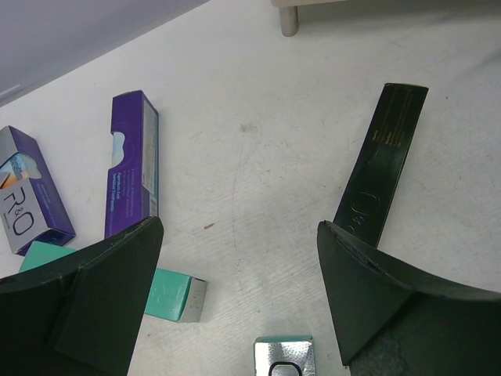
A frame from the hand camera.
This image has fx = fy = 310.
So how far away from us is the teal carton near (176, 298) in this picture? ~26.4 centimeters.
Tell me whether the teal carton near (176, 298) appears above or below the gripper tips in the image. Below.
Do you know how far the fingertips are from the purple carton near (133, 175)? ~21.5 centimeters.
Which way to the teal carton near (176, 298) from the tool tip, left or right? Left.
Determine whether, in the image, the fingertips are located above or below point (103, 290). Above.
